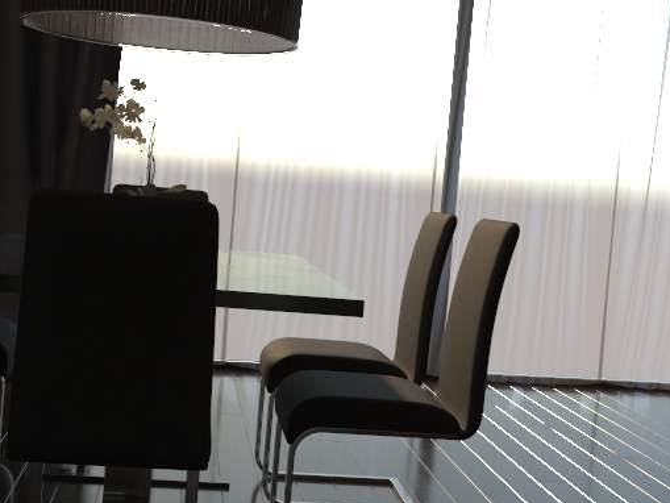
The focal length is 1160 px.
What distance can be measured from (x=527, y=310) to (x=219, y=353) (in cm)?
176

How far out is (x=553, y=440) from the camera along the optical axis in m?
5.09

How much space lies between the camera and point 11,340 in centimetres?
365

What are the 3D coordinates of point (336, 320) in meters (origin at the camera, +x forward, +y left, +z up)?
(6.32, -0.01, -0.38)

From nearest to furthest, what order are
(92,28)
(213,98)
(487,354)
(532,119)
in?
(487,354), (92,28), (213,98), (532,119)

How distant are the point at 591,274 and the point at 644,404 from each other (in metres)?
0.82

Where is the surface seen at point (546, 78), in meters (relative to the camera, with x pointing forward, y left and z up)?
(6.50, -1.19, 0.97)

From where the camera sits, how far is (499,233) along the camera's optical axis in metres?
3.05

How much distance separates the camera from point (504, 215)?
6513mm

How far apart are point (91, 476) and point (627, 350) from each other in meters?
3.87

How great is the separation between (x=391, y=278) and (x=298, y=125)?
977mm

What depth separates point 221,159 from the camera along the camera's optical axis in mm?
6112

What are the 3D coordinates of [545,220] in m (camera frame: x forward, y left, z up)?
(6.51, -1.18, 0.17)

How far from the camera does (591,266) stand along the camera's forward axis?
6.65 metres

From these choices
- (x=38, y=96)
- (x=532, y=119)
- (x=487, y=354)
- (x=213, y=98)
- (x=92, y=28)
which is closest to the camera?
(x=487, y=354)

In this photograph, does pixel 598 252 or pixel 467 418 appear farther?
pixel 598 252

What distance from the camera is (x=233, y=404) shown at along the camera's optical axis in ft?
17.3

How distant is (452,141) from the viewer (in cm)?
644

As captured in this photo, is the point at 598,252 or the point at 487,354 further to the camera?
the point at 598,252

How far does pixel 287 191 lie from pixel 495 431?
1.81m

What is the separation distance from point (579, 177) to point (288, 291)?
4.15 meters

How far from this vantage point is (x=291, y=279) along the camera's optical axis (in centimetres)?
311
